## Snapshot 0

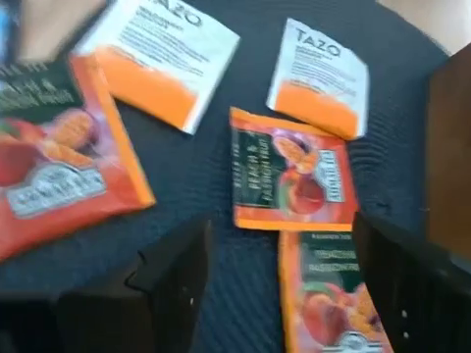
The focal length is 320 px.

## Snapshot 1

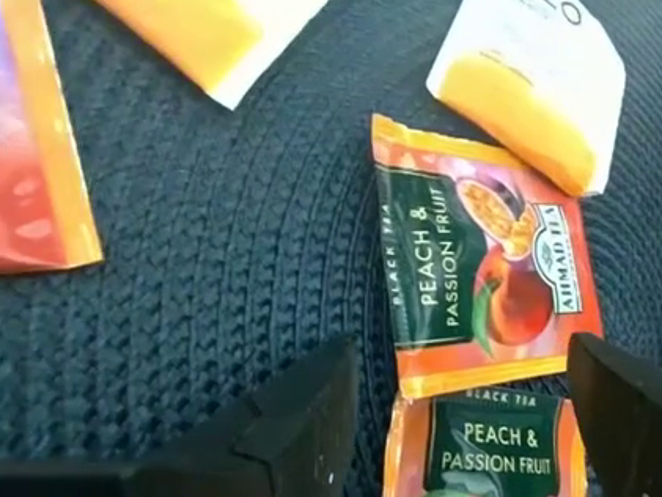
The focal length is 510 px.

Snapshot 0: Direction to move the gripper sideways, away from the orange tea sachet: right.
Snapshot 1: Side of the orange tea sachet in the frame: right.
